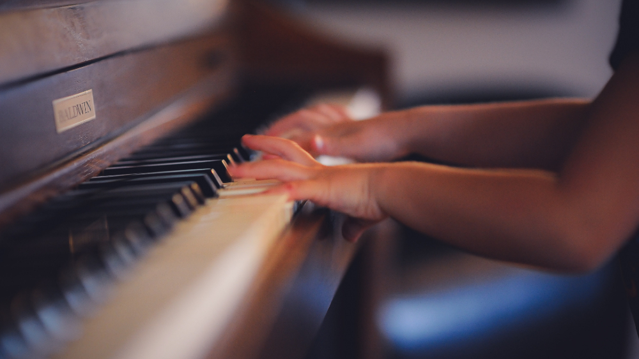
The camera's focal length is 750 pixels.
The spot at (x=64, y=71) and the black piano key at (x=153, y=180): distance? Answer: About 0.095m.
Please report the distance between the lens and the black piano key at (x=153, y=180). Answer: About 0.490m.
Where along the depth axis is the spot at (x=337, y=185), counting from the camera? Answer: About 0.514m.
The spot at (x=64, y=71) — depth? Answer: About 0.500m.
